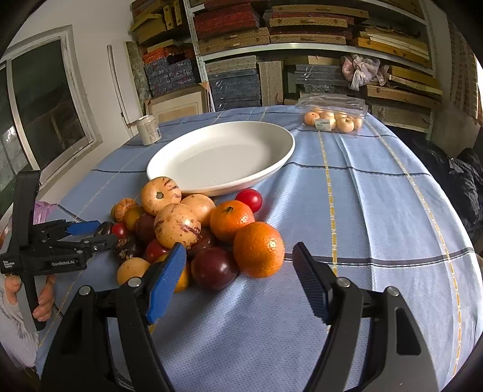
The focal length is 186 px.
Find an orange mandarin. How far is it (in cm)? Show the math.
Location: (259, 250)
Endpoints: (234, 257), (283, 243)
Span in the image = √((283 - 234)² + (257 - 243)²) = 51 px
Real span ≈ 4.1 cm
Distance = focal length × real span / span in the image = 186 × 4.1 / 51 = 15.0 cm
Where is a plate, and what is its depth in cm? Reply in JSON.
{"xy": [217, 157], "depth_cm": 34.3}
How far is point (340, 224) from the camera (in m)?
0.185
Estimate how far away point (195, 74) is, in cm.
126.6
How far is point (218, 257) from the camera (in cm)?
14.5
